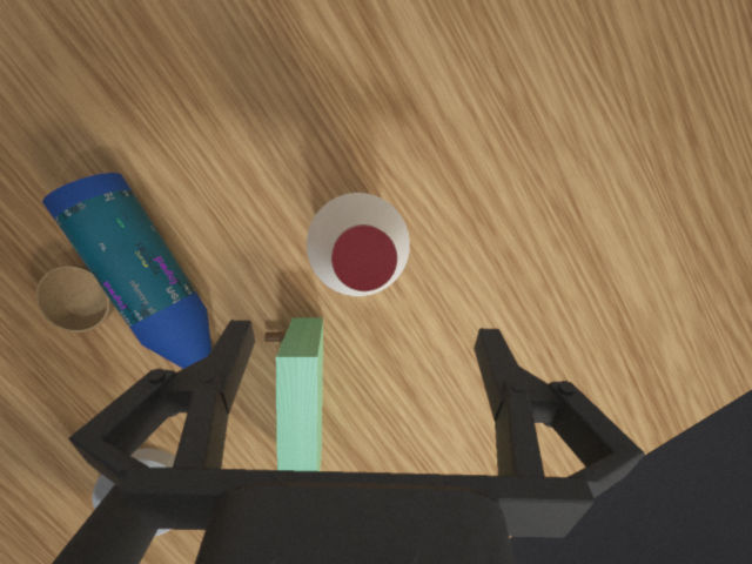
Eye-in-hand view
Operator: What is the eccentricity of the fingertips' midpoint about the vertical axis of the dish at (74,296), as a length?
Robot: About 24.0 centimeters.
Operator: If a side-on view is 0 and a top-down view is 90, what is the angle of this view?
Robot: About 77°.
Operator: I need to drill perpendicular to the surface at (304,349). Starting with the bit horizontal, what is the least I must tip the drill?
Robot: About 0°.
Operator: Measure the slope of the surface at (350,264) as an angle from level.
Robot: About 0°.
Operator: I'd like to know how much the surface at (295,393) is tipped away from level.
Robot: About 0°.
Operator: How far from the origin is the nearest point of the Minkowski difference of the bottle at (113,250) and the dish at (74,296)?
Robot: About 0.6 centimeters.
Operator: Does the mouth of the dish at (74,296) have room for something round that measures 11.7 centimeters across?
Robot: No.
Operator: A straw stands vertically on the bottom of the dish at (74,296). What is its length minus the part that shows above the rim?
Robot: About 1.9 centimeters.
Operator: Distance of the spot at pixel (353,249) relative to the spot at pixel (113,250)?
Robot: About 22.5 centimeters.
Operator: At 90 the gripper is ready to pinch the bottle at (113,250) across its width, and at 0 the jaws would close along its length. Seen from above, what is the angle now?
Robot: About 61°.
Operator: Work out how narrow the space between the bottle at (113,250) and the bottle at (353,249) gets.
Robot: About 11.6 centimeters.
